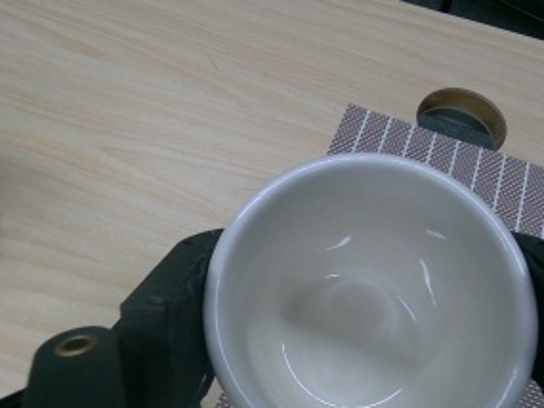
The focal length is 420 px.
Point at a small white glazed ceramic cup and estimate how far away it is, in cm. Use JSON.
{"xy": [371, 309], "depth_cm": 10.1}
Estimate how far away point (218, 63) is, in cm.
24.0
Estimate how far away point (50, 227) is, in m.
0.19
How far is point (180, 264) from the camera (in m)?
0.08
